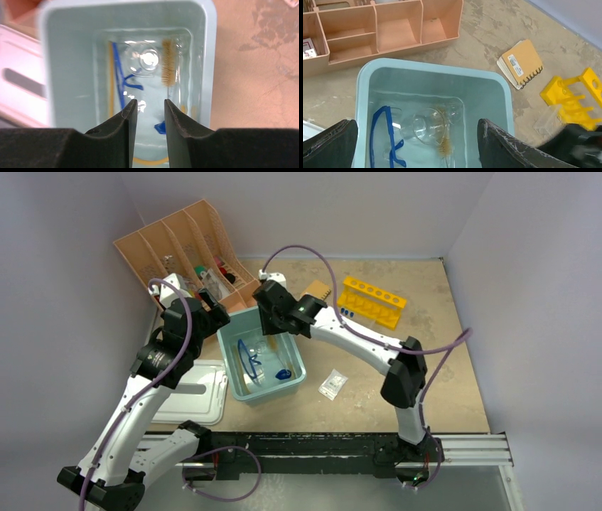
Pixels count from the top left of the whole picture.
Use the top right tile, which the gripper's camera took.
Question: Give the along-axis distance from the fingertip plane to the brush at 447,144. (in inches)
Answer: Approximately 5.1 in.

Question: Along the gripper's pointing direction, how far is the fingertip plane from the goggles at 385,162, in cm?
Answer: About 9.6 cm along the axis.

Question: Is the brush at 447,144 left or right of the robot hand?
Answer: Pretty sure it's right.

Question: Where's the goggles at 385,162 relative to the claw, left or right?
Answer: Going by the photo, left.

